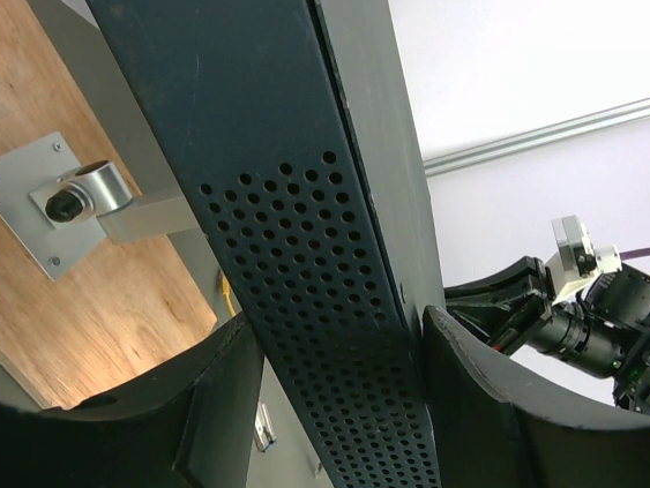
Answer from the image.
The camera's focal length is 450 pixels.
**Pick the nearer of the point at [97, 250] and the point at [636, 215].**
point at [97, 250]

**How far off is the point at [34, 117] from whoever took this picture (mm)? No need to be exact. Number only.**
396

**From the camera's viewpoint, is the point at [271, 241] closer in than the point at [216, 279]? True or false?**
True.

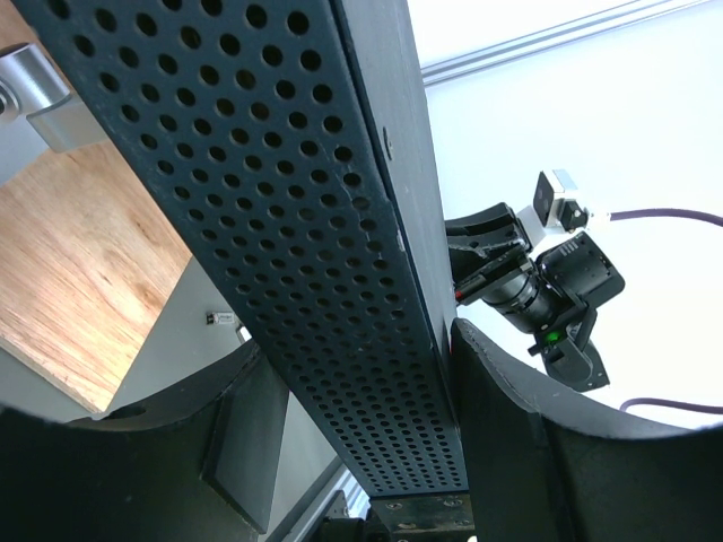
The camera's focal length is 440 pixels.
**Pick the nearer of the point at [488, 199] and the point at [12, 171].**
point at [12, 171]

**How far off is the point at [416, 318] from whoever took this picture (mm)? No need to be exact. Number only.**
99

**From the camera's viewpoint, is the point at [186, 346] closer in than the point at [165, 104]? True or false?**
False.

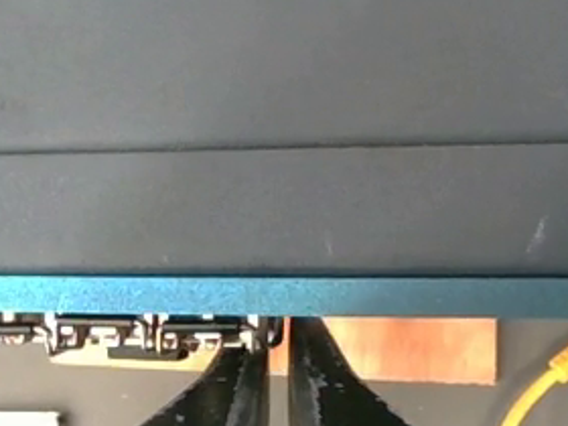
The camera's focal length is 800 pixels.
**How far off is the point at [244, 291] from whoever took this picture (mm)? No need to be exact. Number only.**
97

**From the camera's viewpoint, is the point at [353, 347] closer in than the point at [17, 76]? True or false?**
False.

